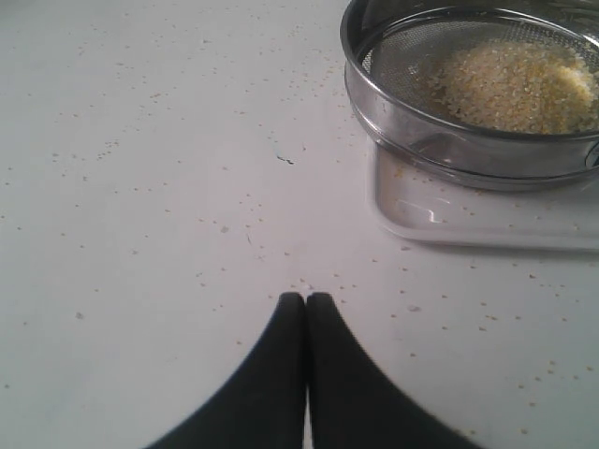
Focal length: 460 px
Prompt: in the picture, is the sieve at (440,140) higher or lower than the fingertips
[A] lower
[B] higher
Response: B

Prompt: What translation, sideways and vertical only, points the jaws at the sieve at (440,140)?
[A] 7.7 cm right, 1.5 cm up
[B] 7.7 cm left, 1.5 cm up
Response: A

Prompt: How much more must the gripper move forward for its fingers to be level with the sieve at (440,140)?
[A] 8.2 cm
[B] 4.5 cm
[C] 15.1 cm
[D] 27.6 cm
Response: C

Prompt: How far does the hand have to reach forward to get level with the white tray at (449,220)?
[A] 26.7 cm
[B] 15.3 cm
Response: B

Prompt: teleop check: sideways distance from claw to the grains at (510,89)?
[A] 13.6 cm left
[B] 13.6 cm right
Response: B

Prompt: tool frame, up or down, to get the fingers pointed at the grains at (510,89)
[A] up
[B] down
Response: A

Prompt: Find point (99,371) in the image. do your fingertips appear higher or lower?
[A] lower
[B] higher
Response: B

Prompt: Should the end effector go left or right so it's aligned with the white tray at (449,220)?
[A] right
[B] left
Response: A

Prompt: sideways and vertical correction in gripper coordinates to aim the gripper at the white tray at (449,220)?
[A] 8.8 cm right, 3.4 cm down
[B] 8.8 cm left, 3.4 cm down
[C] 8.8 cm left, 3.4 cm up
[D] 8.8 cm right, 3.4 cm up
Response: A

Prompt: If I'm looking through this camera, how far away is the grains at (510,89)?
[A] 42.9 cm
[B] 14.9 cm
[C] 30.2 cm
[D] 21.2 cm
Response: C

